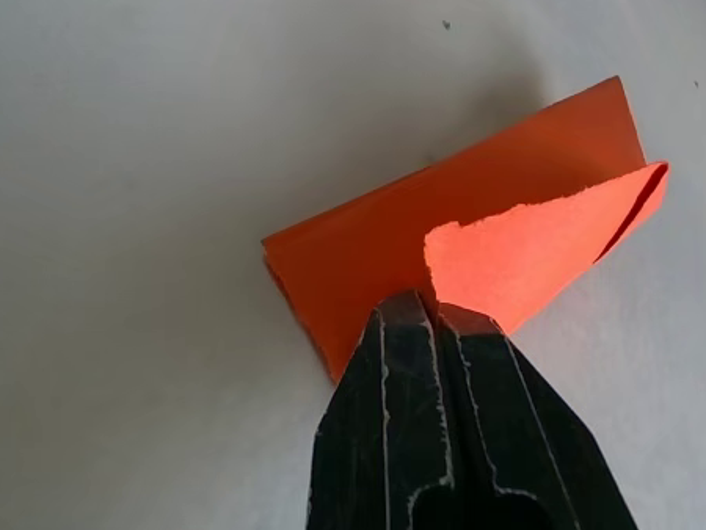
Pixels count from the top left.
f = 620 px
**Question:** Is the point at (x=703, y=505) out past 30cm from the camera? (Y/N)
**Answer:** N.

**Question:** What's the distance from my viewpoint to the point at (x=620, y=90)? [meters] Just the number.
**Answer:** 0.173

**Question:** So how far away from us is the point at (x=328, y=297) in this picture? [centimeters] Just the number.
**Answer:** 11.4

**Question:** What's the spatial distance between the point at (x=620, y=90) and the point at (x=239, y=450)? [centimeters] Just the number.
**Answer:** 14.6

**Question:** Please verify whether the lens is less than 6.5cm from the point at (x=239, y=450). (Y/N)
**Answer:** N.

